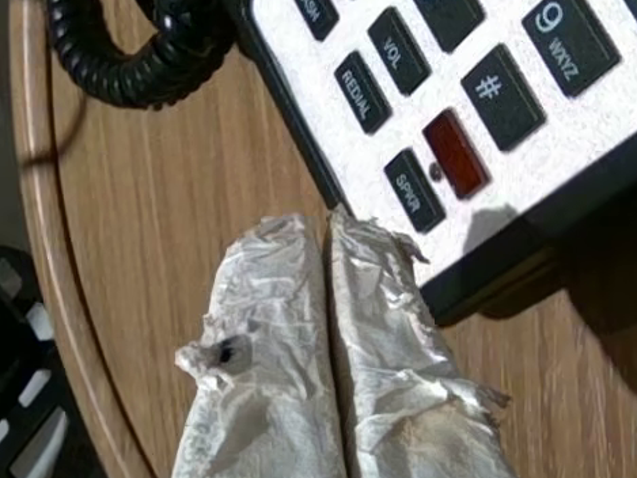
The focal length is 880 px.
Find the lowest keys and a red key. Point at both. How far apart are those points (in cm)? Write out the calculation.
Lowest keys: pixel (363, 94), depth ≈ 16.9 cm
Red key: pixel (455, 151), depth ≈ 15.3 cm
Offset across the image ≈ 1.9 cm
Depth offset = 16.9 - 15.3 = 1.6 cm
Straight-line distance = sqrt(offset across the image^2 + depth offset^2) = sqrt(1.9^2 + 1.6^2) = 2.5 cm
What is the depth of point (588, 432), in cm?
18.1
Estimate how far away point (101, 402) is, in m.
0.32
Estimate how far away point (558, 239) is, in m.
0.14
